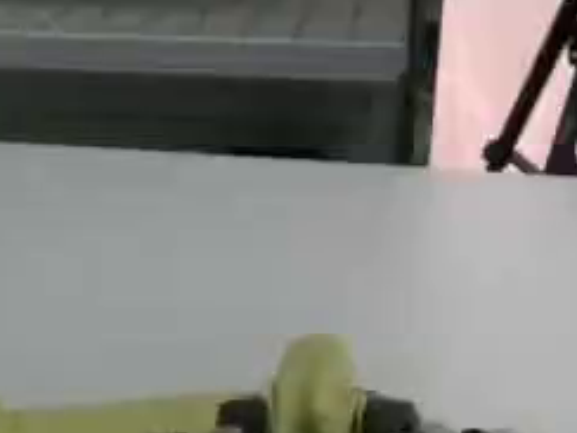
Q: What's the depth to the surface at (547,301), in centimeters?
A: It's roughly 27.8 cm from the lens.
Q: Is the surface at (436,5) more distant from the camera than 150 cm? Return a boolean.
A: False
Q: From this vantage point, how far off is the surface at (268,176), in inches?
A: Approximately 14.9 in.
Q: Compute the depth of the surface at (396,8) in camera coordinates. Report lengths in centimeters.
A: 93.8 cm or so.
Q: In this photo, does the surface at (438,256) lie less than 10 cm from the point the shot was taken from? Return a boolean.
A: False
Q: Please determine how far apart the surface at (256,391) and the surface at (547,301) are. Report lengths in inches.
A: About 4.5 in.
